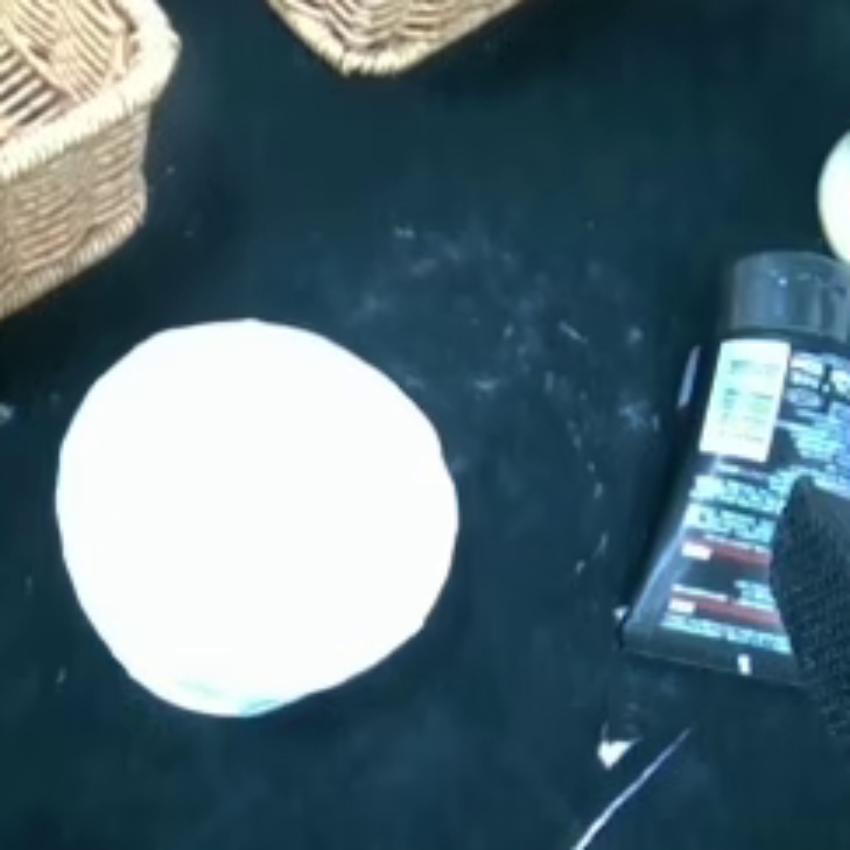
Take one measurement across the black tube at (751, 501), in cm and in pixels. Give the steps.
Real span ~ 12.9 cm
Endpoints: (711, 667), (811, 256)
Span in the image = sqrt((811 - 711)**2 + (667 - 256)**2) = 423 px
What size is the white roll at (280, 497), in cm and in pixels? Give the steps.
Real span ~ 10.5 cm
Endpoints: (70, 579), (435, 437)
Span in the image = sqrt((435 - 70)**2 + (579 - 437)**2) = 392 px
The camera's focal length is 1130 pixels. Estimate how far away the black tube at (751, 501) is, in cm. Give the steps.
Distance = focal length * real span / span in the image = 1130 * 12.9 / 423 = 34.5 cm
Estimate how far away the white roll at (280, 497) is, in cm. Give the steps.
Distance = focal length * real span / span in the image = 1130 * 10.5 / 392 = 30.3 cm
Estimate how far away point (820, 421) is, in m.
0.336
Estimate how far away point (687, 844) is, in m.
0.320
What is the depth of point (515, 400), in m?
0.361
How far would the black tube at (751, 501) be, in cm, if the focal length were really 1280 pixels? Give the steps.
Distance = focal length * real span / span in the image = 1280 * 12.9 / 423 = 39.0 cm
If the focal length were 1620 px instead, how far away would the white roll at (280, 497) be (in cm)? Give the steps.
Distance = focal length * real span / span in the image = 1620 * 10.5 / 392 = 43.4 cm
